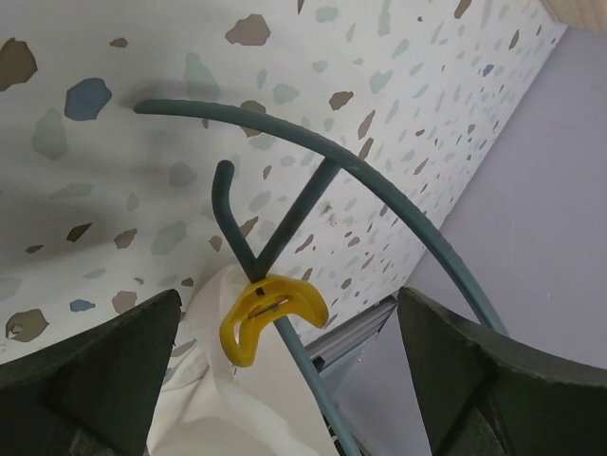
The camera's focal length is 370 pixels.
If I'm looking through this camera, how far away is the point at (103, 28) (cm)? 11.0 cm from the camera.
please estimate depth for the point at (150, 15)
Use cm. Its depth is about 11.6 cm.
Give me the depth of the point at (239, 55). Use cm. Approximately 14.7 cm.
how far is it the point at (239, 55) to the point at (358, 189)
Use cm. About 16.4 cm, straight-line.
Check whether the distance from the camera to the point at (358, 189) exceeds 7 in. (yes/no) Yes.
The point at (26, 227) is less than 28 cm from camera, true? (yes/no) Yes.
